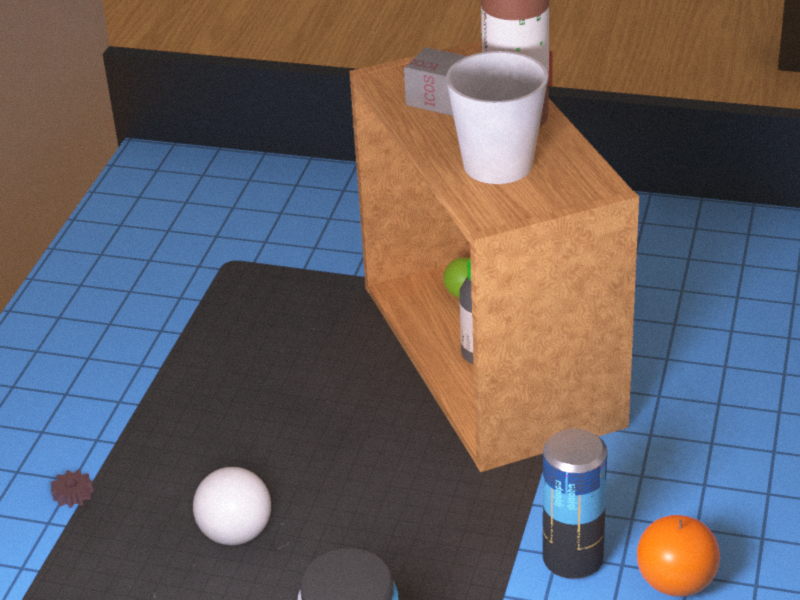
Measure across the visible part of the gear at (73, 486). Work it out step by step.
Real size: about 3.7 cm
Edges: (51, 492), (91, 483)
Size in pixels = sqrt((91 - 51)^2 + (492 - 483)^2) = 41 px
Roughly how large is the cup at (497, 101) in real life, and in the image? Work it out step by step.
Real size: about 11.6 cm
Edges: (497, 51), (497, 183)
Size in pixels = 183 - 51 = 132 px
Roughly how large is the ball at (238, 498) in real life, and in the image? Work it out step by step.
Real size: about 6.8 cm
Edges: (204, 533), (259, 478)
Size in pixels = sqrt((259 - 204)^2 + (533 - 478)^2) = 78 px
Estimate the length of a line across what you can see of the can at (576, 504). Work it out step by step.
Real size: about 5.2 cm
Edges: (543, 504), (605, 504)
Size in pixels = 605 - 543 = 62 px
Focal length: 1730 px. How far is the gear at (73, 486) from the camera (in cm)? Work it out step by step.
Depth = focal length * real size / size in pixels = 1730 * 3.7 / 41 = 156.1 cm
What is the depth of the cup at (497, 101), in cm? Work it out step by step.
Depth = focal length * real size / size in pixels = 1730 * 11.6 / 132 = 152.0 cm
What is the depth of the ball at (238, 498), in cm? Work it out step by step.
Depth = focal length * real size / size in pixels = 1730 * 6.8 / 78 = 150.8 cm
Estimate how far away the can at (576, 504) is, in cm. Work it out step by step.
Depth = focal length * real size / size in pixels = 1730 * 5.2 / 62 = 145.1 cm
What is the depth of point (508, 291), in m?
1.494
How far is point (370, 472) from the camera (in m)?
1.615
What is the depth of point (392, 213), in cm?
178.5
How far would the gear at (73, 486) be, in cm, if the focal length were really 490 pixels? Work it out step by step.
Depth = focal length * real size / size in pixels = 490 * 3.7 / 41 = 44.2 cm
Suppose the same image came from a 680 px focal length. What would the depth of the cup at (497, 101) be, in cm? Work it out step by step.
Depth = focal length * real size / size in pixels = 680 * 11.6 / 132 = 59.8 cm
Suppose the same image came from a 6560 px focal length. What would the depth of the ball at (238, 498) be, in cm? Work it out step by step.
Depth = focal length * real size / size in pixels = 6560 * 6.8 / 78 = 571.9 cm
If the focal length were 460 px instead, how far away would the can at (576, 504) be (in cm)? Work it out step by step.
Depth = focal length * real size / size in pixels = 460 * 5.2 / 62 = 38.6 cm
